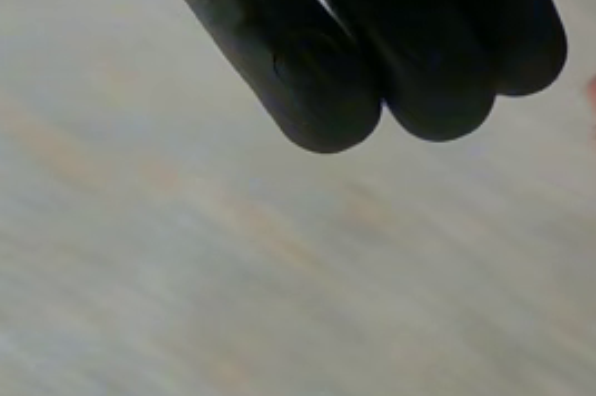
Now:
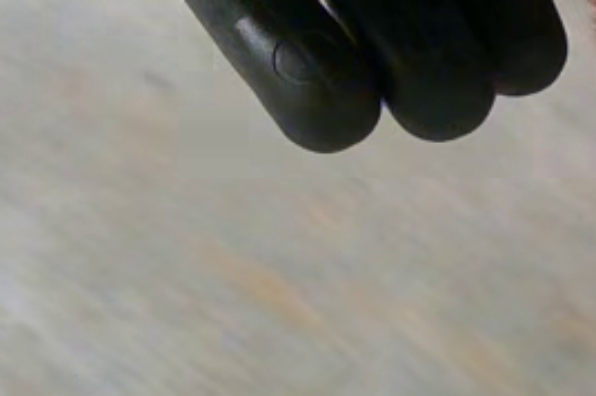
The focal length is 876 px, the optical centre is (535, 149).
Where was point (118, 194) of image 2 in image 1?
out of view
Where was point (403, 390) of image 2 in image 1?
[188, 258]
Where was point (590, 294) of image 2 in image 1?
[379, 179]
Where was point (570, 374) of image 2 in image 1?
[353, 253]
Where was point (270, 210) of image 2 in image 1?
[62, 73]
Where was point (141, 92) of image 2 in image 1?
out of view
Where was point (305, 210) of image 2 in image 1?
[100, 76]
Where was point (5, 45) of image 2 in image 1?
out of view
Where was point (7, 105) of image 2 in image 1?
out of view
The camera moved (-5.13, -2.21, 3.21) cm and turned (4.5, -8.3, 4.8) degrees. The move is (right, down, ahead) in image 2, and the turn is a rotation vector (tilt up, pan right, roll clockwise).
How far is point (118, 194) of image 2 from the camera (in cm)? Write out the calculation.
In image 1: out of view, so can't triangulate
Depth ≈ 60.7 cm
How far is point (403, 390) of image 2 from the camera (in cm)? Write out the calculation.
In image 1: (188, 258)
Lens distortion: small
Without the rotation = (188, 258) rotated by (-4.5, 8.3, -4.8) degrees = (337, 345)
Disparity in x = 337 - 403 = -66 px
Pixels from centre = 337 - 535 = -198 px
Depth = (focal length · move right - pixels from centre · move ahead) / disparity = (876 · (-5.13) - (-198) · 3.21) / (-66) = (-4493.88 - (-635.58)) / (-66) = -3858.3 / (-66) = 58.5 cm
